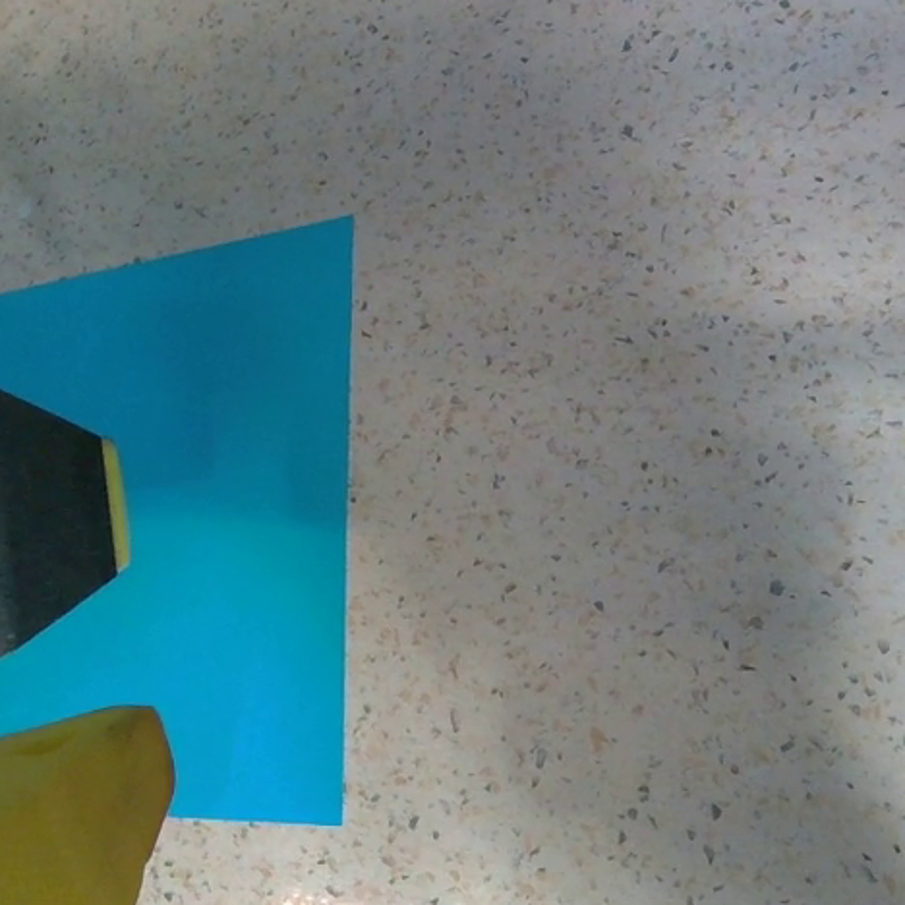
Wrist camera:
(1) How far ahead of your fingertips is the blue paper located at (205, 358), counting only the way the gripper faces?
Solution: 18.8 cm.
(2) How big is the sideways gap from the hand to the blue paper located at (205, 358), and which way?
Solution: 11.7 cm to the left.
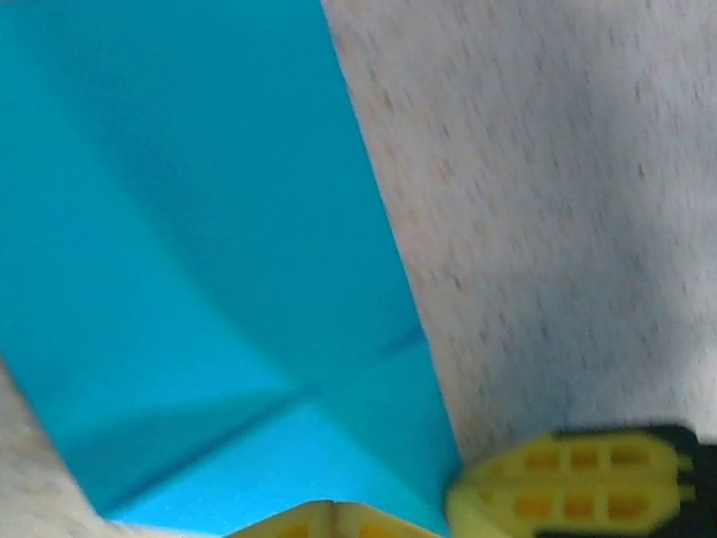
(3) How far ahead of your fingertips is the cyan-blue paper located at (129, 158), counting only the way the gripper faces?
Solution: 5.7 cm.
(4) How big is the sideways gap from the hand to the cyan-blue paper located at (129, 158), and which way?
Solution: 4.4 cm to the left.
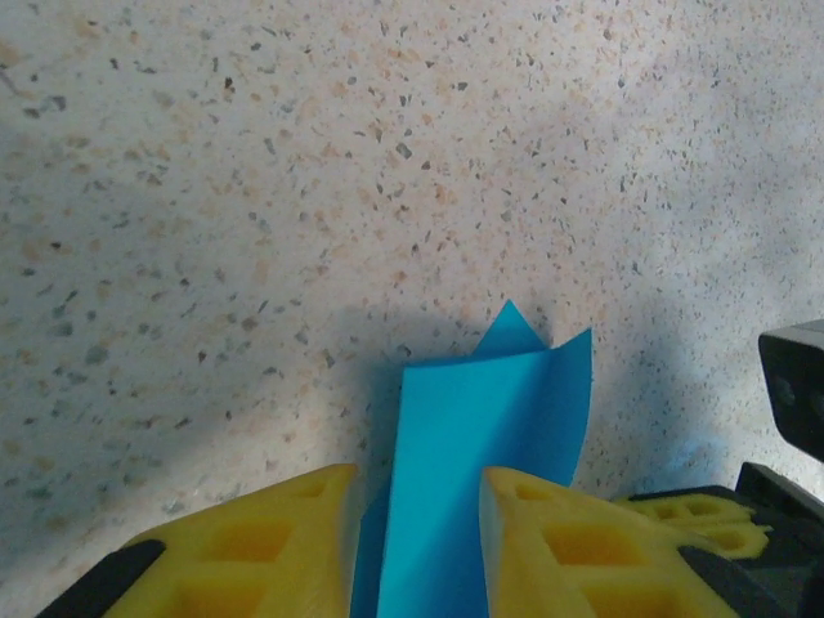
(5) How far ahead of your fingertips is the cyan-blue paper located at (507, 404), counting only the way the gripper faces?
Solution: 4.8 cm.
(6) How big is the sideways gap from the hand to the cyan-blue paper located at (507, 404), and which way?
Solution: 2.5 cm to the right.
